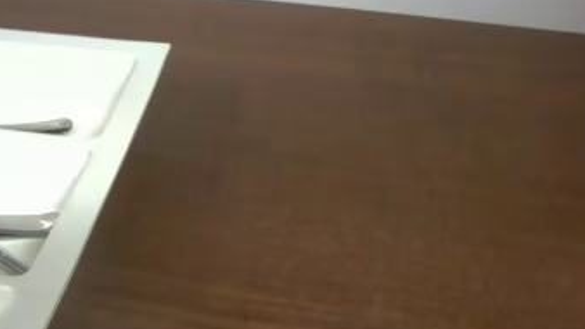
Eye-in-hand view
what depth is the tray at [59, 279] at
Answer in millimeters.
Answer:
approximately 222 millimeters
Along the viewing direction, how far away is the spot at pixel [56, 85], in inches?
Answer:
approximately 15.4 inches
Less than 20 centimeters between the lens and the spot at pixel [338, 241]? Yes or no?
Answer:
no
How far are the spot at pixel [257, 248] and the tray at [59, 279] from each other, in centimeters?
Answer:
approximately 12.3 centimeters
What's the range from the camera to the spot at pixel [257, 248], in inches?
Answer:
approximately 12.6 inches
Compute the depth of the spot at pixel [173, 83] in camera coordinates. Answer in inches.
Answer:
approximately 17.9 inches
